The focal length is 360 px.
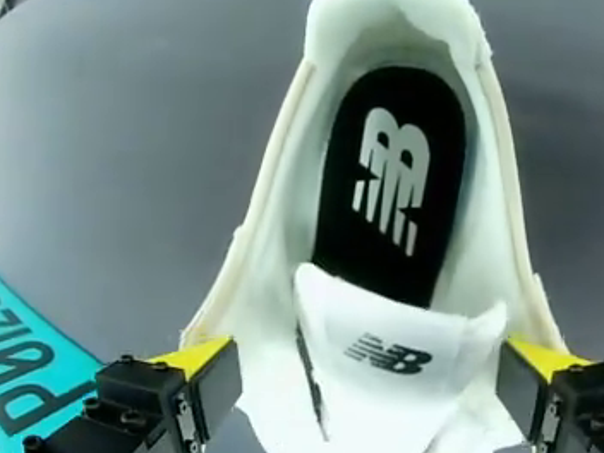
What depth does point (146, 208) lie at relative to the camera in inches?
9.69

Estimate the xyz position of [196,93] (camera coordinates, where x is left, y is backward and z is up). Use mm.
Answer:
(74, -226, 87)

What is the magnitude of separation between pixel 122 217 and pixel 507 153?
0.258 m

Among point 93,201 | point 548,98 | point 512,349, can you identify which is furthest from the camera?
point 93,201

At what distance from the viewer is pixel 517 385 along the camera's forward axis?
8.4cm

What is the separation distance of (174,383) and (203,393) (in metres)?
0.014

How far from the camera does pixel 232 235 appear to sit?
222 millimetres

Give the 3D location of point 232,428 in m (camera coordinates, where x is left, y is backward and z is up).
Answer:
(0.058, -0.239, -0.149)

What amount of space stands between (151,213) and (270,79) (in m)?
0.124

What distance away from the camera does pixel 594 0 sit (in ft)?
0.439

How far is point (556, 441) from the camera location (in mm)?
59

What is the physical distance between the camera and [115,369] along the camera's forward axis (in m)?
0.080

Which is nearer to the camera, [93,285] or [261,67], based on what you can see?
[261,67]

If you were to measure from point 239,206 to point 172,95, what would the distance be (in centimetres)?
9.7

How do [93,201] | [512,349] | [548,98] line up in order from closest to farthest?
[512,349], [548,98], [93,201]

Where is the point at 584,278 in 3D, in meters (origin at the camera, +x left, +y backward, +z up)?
(-0.152, -0.153, -0.031)

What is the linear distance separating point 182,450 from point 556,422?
92 millimetres

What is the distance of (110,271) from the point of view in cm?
26.7

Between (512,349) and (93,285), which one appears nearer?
(512,349)

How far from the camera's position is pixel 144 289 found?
0.831ft

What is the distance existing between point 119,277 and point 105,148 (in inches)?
4.00

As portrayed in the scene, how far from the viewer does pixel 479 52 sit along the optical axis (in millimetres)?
82

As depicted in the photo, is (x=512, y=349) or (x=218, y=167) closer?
(x=512, y=349)
